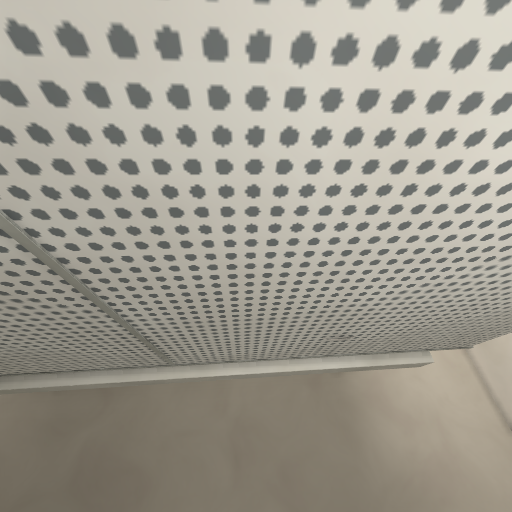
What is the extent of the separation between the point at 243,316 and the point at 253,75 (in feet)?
1.608

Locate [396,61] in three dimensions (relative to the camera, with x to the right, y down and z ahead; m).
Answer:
(0.106, -0.147, 0.176)

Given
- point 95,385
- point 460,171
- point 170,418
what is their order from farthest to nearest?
1. point 170,418
2. point 95,385
3. point 460,171

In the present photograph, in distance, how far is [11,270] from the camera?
14.12 inches

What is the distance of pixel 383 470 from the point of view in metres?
1.443

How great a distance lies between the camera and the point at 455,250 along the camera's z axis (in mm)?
394

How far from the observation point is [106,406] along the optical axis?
1.574m

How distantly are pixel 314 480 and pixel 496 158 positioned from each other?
73.28 inches

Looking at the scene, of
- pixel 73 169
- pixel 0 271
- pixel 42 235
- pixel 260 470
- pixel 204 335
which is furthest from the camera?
pixel 260 470

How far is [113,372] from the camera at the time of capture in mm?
942

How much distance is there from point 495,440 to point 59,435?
112.22 inches

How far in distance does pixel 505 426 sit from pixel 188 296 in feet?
7.990

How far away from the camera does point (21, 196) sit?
25.1cm

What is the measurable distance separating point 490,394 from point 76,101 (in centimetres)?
267.5

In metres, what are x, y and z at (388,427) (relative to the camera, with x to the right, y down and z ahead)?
(0.896, 1.159, 1.572)

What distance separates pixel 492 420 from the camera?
1621mm

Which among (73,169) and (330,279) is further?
(330,279)

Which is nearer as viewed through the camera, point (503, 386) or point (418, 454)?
point (418, 454)

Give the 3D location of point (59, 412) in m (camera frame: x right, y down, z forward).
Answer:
(-1.304, 1.039, 1.543)

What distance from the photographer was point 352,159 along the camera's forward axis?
0.791ft

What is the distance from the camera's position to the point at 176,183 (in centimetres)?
25.1

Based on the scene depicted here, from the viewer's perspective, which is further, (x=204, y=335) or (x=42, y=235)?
(x=204, y=335)

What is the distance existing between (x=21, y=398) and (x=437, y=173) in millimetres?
2468
